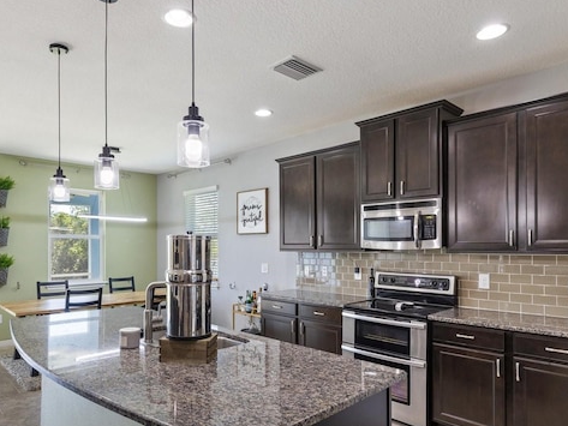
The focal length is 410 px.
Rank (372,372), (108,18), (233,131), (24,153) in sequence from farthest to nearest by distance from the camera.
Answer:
(24,153), (233,131), (108,18), (372,372)

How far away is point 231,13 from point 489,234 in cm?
234

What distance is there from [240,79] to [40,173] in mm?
4325

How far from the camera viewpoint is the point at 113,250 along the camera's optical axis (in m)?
6.79

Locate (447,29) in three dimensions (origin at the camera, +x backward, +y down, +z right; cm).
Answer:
(-261, -111, 99)

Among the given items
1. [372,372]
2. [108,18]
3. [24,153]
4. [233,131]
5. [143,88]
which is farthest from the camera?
[24,153]

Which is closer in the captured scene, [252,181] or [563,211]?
[563,211]

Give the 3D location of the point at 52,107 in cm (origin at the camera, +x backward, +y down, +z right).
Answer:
(-380, -99, -218)

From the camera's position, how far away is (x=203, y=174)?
21.2 ft

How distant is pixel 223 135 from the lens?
4853 mm

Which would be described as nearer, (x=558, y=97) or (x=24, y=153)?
(x=558, y=97)

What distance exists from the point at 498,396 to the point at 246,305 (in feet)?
9.88

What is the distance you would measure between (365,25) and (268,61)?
753 millimetres

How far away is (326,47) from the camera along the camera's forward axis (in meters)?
2.81

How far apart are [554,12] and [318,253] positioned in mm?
2912

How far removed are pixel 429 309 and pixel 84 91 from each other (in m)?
3.44

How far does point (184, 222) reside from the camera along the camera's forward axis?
6809 mm

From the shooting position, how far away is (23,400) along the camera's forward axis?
356cm

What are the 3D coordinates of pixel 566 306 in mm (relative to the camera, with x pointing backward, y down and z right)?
(-2983, 681, 2027)

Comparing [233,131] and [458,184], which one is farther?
[233,131]

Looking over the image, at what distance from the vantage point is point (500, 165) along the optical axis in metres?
3.06

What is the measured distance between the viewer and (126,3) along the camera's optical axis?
223 centimetres

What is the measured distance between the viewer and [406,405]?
313 centimetres
